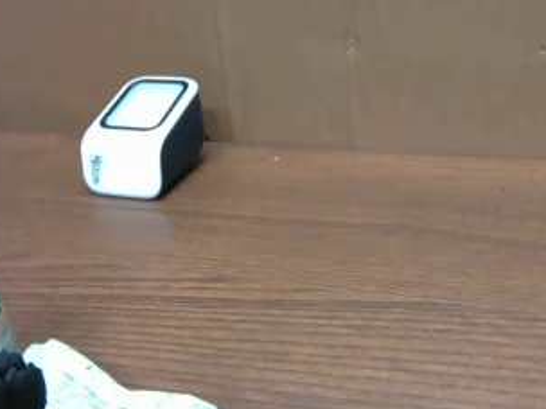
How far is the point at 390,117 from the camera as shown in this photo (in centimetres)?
62.1

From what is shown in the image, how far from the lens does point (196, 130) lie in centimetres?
63.0

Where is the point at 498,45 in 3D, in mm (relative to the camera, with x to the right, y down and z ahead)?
(221, -156, 543)

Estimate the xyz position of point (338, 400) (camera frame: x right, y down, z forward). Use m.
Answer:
(0.038, 0.111, 0.335)

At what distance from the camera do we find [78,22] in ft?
2.344

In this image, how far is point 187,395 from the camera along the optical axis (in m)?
0.327

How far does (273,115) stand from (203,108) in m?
0.089

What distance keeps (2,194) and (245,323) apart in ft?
1.169

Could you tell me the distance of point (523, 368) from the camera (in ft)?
1.103

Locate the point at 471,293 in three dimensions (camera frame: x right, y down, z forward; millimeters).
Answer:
(141, 63, 404)

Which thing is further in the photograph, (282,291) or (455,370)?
(282,291)

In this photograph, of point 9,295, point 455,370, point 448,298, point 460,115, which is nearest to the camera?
point 455,370

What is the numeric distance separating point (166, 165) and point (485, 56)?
0.332 metres

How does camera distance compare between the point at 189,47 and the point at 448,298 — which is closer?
the point at 448,298

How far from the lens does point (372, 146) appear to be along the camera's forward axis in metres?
0.644

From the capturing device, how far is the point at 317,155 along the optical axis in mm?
646

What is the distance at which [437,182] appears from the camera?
559 mm

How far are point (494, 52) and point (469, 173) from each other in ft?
0.401

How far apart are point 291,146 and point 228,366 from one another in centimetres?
35.8

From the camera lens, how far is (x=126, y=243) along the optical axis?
51.9 centimetres

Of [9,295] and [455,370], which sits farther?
[9,295]

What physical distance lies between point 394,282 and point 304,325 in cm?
7.7

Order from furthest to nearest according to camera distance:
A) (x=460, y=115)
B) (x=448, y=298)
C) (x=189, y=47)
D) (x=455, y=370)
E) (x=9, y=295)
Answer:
(x=189, y=47) > (x=460, y=115) > (x=9, y=295) > (x=448, y=298) > (x=455, y=370)
